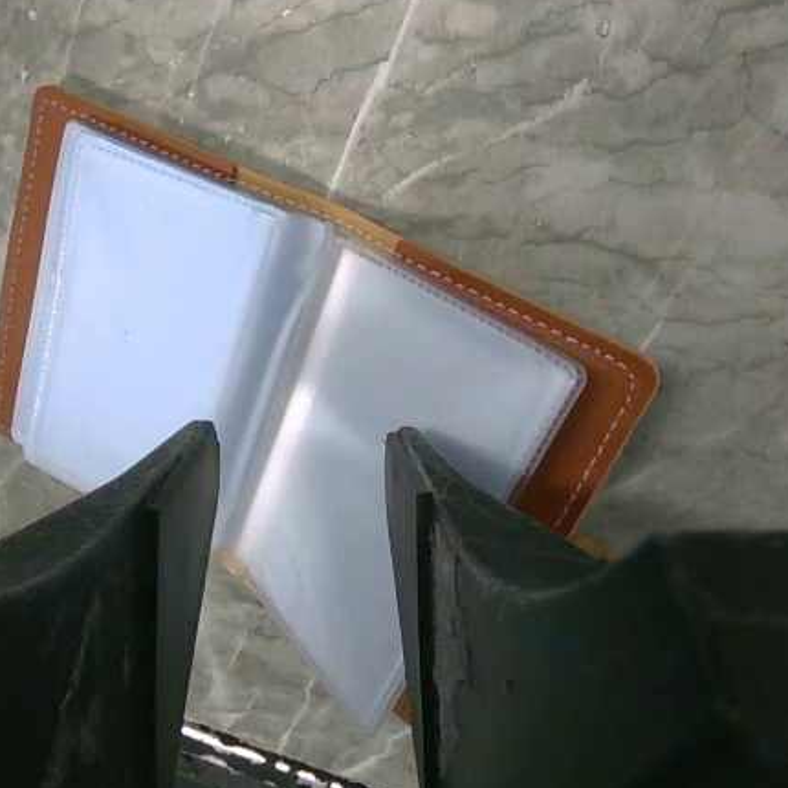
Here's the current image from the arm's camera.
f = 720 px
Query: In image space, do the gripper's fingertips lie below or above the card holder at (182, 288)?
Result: Below.
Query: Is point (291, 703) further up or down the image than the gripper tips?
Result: Down.
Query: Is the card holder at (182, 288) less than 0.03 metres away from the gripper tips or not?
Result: No.
